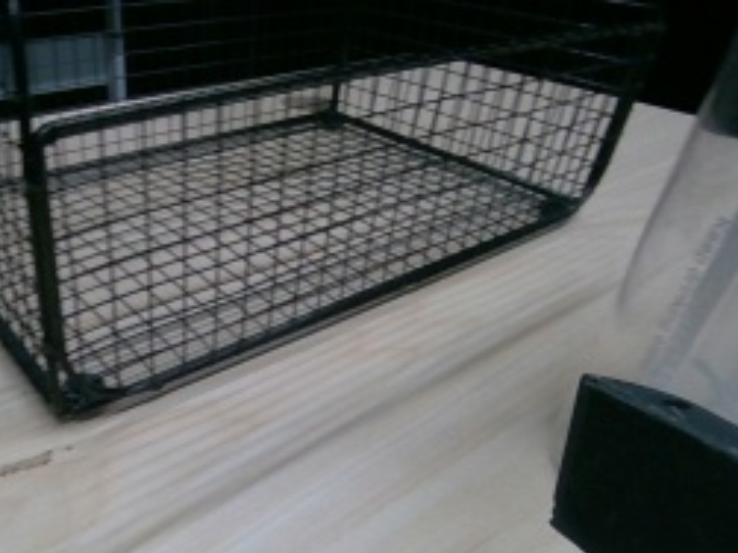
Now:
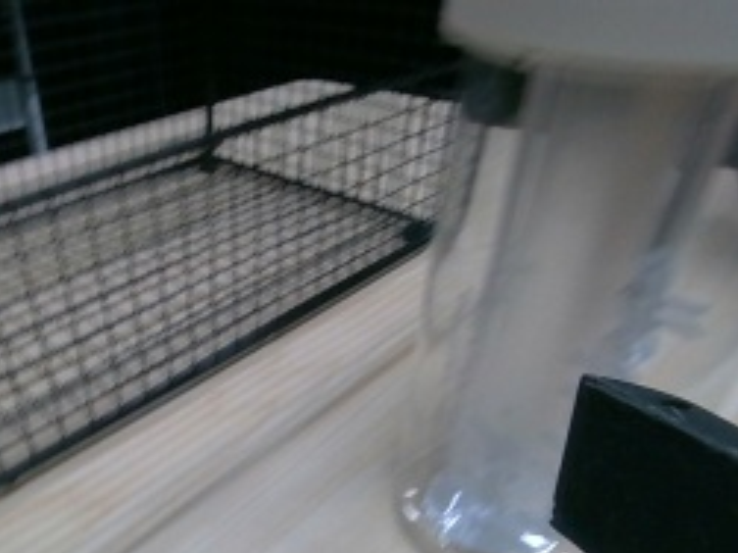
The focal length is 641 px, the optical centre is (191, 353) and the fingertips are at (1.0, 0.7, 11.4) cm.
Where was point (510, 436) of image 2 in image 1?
[736, 383]
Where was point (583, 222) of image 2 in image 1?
out of view
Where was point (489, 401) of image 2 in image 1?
[719, 343]
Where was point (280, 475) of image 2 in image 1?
[430, 416]
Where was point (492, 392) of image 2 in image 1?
[726, 333]
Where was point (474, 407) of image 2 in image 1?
[699, 349]
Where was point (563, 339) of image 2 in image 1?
out of view
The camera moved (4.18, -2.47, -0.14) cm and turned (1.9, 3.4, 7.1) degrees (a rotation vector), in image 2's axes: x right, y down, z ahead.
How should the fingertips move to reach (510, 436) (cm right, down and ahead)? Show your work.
Same point in image 1: (736, 383)
Lens distortion: small
Without the rotation = (736, 383) rotated by (-1.9, -3.4, -7.1) degrees = (675, 340)
Disparity in x = 675 − 510 = 165 px
Pixels from centre = 675 − 191 = 484 px
Depth = (focal length × move right − pixels from centre × move ahead) / disparity = (641 × 4.18 − 484 × (-0.14)) / 165 = (2679.38 − (-67.76)) / 165 = 2747.14 / 165 = 16.6 cm
Right of the camera = (x − centre x) × depth / focal length = (510 − 191) × 16.6 / 641 = 8.3 cm
Down from the camera = (y − centre y) × depth / focal length = (436 − 353) × 16.6 / 641 = 2.1 cm
Offset = (right, down, depth) − fingertips = (8.3, 2.1, 16.6) − (1.0, 0.7, 11.4) = (7.3, 1.4, 5.2) cm
Between the fingers? no
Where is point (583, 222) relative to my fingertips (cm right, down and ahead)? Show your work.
Same point in image 1: out of view, so can't triangulate
Depth ≈ 12.7 cm
Right of the camera = (x − centre x) × depth / focal length = (583 − 191) × 12.7 / 641 = 7.8 cm
Down from the camera = (y − centre y) × depth / focal length = (222 − 353) × 12.7 / 641 = -2.6 cm
Offset = (right, down, depth) − fingertips = (7.8, -2.6, 12.7) − (1.0, 0.7, 11.4) = (6.8, -3.3, 1.3) cm
Between the fingers? no
